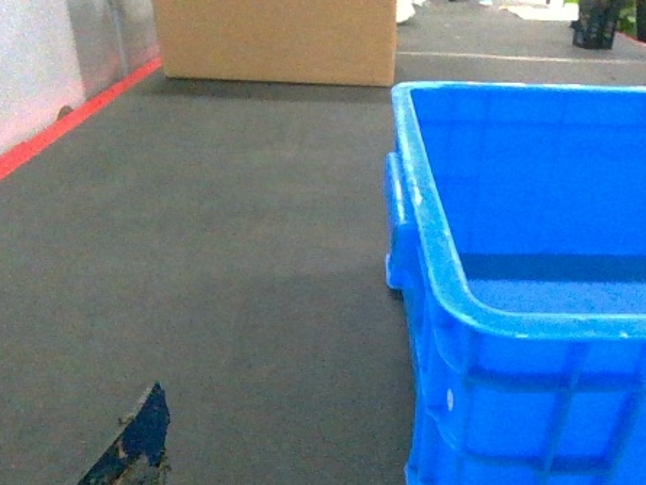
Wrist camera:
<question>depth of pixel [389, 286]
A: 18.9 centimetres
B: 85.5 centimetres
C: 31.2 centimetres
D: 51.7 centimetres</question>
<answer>D</answer>
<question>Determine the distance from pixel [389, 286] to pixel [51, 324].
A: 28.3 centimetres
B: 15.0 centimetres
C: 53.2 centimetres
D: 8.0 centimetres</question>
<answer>A</answer>
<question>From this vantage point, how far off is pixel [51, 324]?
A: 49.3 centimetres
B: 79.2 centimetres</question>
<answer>A</answer>
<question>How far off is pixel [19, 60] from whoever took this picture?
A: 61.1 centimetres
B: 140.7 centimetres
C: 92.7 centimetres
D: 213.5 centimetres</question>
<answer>C</answer>
